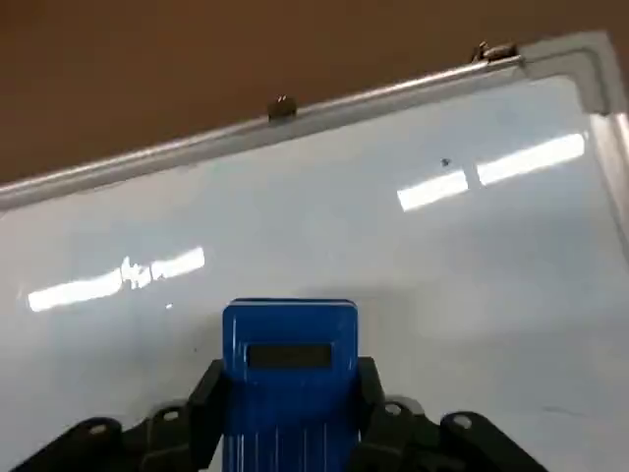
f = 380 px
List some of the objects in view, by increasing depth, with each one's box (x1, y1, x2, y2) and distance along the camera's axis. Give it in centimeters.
whiteboard: [0, 78, 629, 472]; 20.2 cm
metal clip: [267, 95, 297, 122]; 21.0 cm
metal clip: [470, 41, 519, 63]; 21.0 cm

